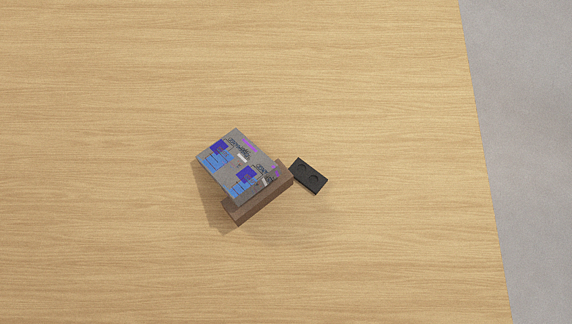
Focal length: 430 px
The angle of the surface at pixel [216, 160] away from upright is 65 degrees.
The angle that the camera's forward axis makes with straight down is 22 degrees.
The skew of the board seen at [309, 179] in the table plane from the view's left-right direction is 39 degrees.
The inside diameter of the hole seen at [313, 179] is 1.7 cm.
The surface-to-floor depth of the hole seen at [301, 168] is 0.4 cm.
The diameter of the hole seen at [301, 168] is 1.7 cm.
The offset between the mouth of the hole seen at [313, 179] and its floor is 0.5 cm.
